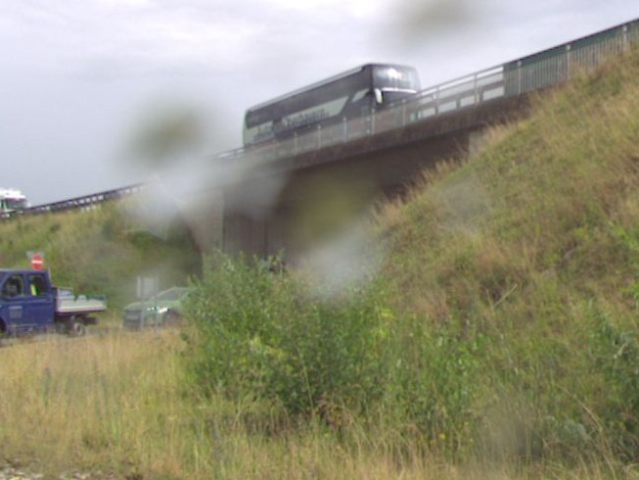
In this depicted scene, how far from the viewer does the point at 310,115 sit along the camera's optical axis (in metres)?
45.1

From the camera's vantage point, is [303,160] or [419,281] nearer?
[419,281]

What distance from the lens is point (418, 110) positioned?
3252 cm

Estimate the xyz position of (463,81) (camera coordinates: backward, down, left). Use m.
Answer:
(-29.73, -4.70, -4.44)

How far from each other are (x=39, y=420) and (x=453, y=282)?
6.10m

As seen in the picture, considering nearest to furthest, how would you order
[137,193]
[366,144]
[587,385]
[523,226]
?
1. [587,385]
2. [523,226]
3. [366,144]
4. [137,193]

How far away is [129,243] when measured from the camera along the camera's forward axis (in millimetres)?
50916

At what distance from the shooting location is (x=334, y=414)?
8.45m

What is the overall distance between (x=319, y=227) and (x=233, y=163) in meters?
6.30

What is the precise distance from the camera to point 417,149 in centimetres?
3309

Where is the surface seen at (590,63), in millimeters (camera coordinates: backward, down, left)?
(-21265, -3805, -6041)

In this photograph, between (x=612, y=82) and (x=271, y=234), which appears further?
(x=271, y=234)

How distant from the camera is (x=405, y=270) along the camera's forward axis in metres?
15.8

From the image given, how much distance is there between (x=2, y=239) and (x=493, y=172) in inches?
2509

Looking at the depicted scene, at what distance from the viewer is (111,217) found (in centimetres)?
5450

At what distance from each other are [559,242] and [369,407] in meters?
5.12

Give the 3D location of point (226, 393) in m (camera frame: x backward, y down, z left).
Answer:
(-9.28, 1.40, 0.86)

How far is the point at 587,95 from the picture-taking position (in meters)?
19.6

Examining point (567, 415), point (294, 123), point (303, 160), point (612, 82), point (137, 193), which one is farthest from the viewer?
point (137, 193)

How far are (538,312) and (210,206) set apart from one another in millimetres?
39950

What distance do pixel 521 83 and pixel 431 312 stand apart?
1677 centimetres

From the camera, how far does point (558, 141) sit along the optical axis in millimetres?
17645
